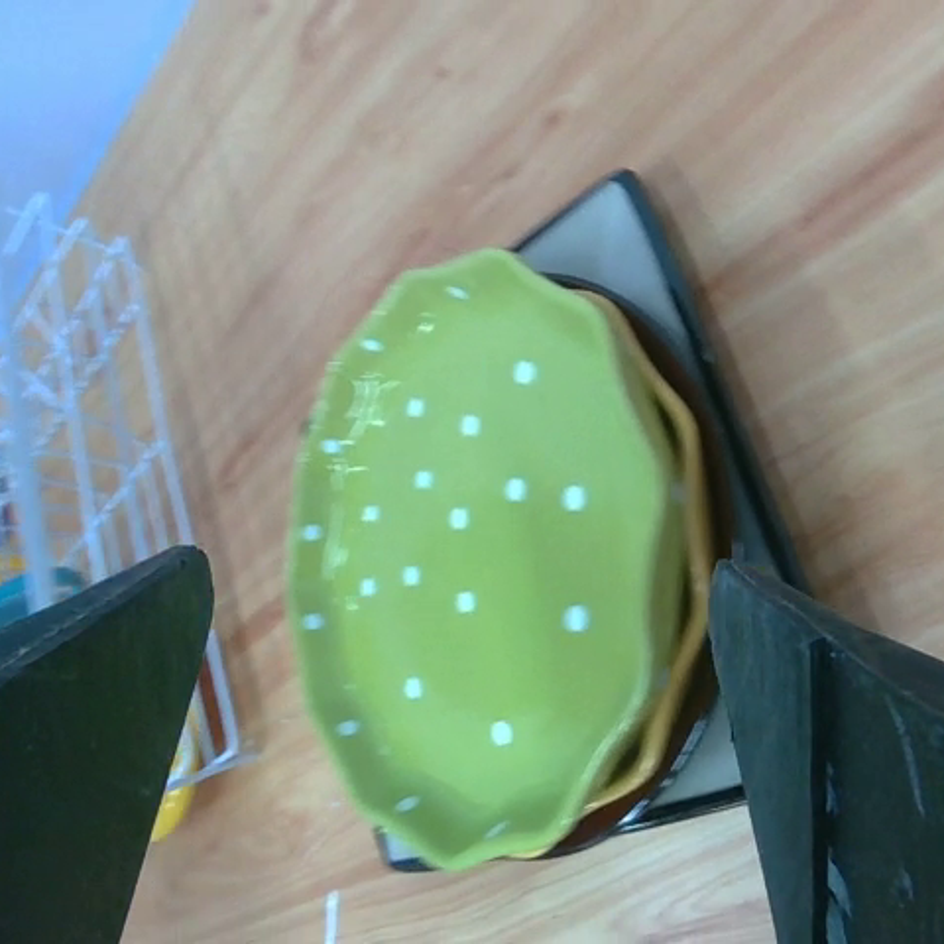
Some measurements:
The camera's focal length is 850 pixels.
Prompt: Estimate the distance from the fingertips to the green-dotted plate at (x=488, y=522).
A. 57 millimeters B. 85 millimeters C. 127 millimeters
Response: C

